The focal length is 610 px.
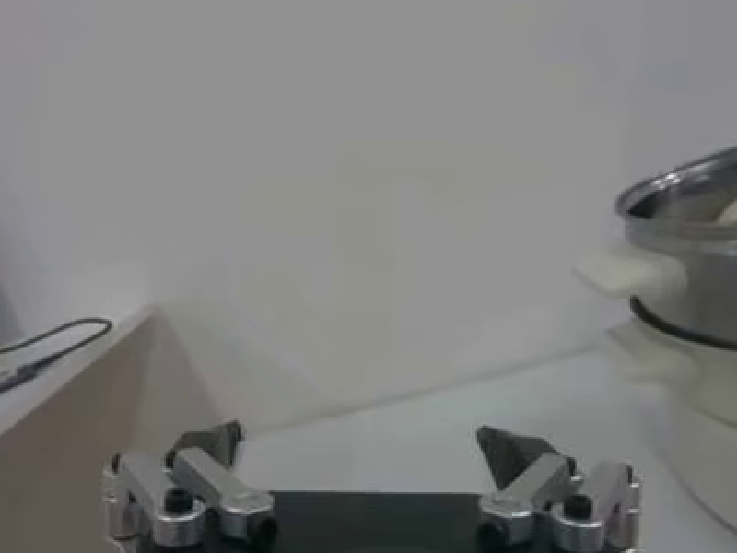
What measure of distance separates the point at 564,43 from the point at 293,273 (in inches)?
15.66

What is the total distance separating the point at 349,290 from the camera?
735 mm

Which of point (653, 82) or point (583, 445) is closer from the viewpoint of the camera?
point (583, 445)

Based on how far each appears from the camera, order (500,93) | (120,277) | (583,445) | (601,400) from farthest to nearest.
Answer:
1. (120,277)
2. (500,93)
3. (601,400)
4. (583,445)

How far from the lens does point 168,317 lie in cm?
74.9

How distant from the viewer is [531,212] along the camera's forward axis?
0.710 meters

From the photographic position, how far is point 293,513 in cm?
15.8

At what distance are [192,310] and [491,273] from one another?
1.206 ft

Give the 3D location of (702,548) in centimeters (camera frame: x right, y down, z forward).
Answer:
(22.4, 18.2, 41.1)

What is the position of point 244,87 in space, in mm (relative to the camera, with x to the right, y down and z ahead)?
(-143, -216, 691)

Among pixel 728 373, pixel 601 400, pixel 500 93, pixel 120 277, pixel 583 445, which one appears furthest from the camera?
pixel 120 277

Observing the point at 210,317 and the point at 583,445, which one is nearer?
the point at 583,445

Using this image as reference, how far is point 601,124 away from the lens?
68.7 cm

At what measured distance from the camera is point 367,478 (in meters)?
0.606

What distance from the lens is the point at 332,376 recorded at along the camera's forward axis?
0.758 m

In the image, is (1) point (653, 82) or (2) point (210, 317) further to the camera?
(2) point (210, 317)

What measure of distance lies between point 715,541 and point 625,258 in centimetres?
20.2

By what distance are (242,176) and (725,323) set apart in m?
0.524

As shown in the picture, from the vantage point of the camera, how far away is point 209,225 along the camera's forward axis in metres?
0.724

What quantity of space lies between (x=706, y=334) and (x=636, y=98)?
401mm

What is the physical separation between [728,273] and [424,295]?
1.381 feet

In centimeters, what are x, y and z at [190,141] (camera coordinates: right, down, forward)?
(-21.0, -15.9, 70.5)

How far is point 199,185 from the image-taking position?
71.5 cm
